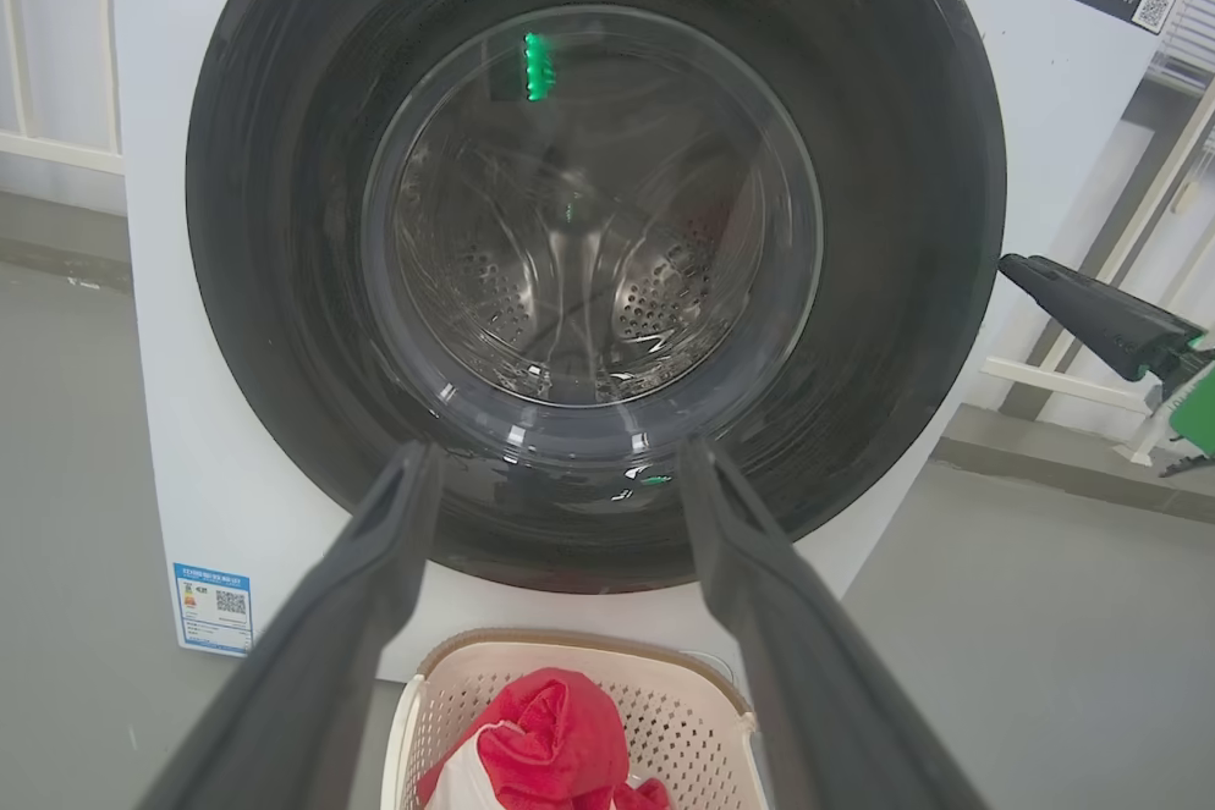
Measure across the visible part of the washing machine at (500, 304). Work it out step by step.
Real size ≈ 60.6 cm
Edge pixels: (137, 304), (1011, 304)
Apparent size = 1011 - 137 = 874 px
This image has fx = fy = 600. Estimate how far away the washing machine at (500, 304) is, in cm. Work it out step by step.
Depth = focal length * real size / apparent size = 600 * 60.6 / 874 = 41.6 cm
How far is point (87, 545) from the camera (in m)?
0.675
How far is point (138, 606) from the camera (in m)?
0.623
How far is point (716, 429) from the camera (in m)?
0.442
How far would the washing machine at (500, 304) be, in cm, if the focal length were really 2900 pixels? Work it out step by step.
Depth = focal length * real size / apparent size = 2900 * 60.6 / 874 = 201.1 cm
